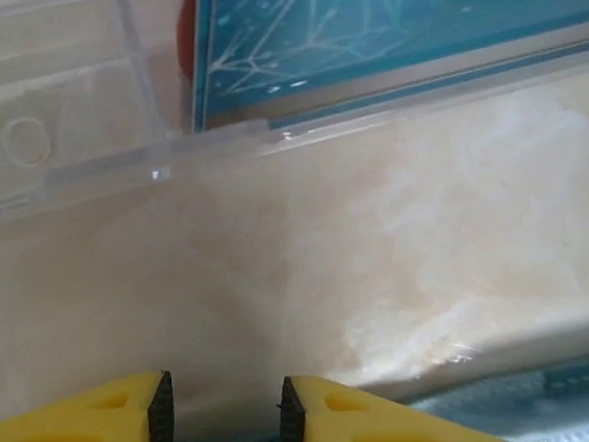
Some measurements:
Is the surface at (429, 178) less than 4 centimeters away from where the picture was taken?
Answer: No.
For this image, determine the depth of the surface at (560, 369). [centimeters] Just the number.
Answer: 11.7
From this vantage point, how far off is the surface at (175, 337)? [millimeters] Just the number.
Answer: 94
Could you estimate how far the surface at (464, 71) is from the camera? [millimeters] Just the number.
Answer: 101
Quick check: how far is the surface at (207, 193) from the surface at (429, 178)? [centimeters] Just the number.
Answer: 4.0
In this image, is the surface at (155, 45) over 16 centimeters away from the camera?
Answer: No.
